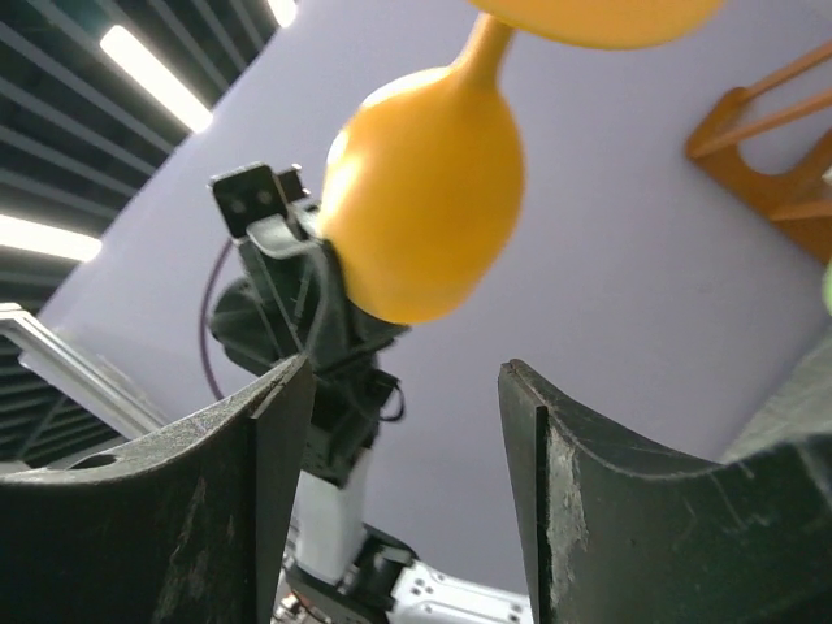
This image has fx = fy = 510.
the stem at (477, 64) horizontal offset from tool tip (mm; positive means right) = +18
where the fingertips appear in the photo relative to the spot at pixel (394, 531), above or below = above
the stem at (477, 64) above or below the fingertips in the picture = above
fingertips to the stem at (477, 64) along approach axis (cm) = 6.3
